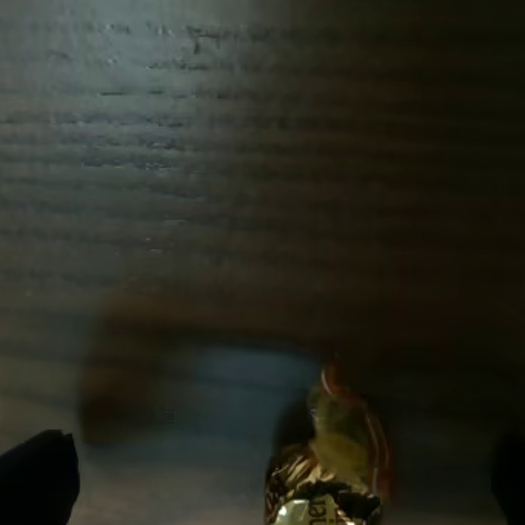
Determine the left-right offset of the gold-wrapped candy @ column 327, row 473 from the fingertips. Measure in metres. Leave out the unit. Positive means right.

0.006

